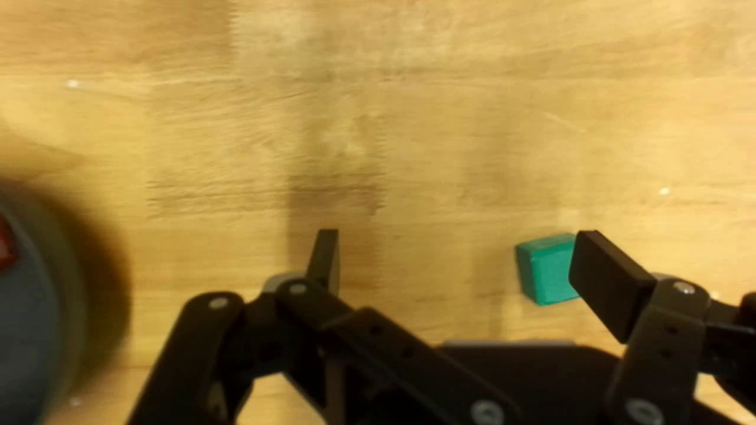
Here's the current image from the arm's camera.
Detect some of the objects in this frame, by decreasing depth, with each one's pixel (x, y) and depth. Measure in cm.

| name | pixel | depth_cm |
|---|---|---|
| dark gray bowl | [42, 314] | 25.0 |
| green block | [543, 264] | 24.4 |

